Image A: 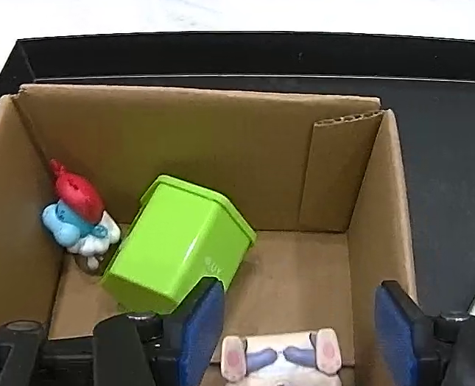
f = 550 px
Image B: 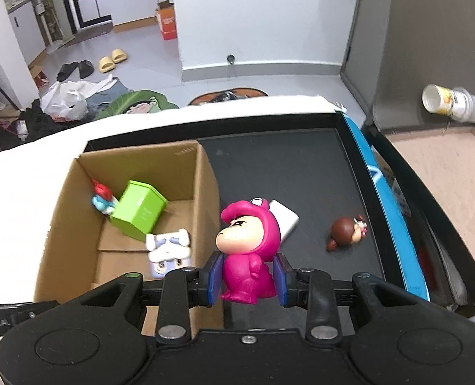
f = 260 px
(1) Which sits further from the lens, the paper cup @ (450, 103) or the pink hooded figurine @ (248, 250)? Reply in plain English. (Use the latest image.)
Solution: The paper cup is further.
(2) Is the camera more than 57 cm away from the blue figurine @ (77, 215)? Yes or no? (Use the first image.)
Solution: no
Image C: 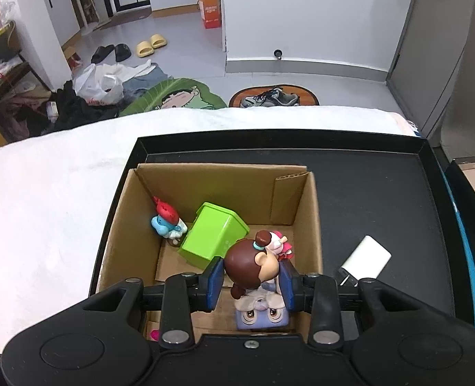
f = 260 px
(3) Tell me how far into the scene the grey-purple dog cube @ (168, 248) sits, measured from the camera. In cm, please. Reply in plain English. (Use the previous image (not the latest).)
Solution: That's 24.2 cm.
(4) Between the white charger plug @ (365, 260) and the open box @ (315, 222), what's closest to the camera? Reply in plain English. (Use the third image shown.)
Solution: The open box sits closer.
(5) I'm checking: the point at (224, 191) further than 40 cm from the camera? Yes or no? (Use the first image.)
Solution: no
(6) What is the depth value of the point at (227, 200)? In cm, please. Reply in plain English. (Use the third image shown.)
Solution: It's about 24.2 cm away.
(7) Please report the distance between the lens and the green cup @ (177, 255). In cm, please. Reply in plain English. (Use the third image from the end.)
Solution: The depth is 21.6 cm.
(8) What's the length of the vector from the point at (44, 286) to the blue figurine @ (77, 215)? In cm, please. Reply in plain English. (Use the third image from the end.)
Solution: Close to 4.1 cm.
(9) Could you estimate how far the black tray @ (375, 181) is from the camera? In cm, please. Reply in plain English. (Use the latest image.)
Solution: Roughly 29.6 cm.
